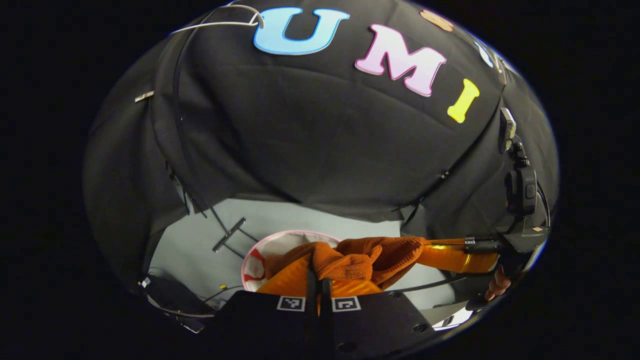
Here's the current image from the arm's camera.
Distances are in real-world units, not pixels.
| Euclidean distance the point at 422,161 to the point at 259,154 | 768 mm. |
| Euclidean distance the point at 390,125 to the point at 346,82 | 243 mm. |
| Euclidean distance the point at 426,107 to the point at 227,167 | 960 mm. |
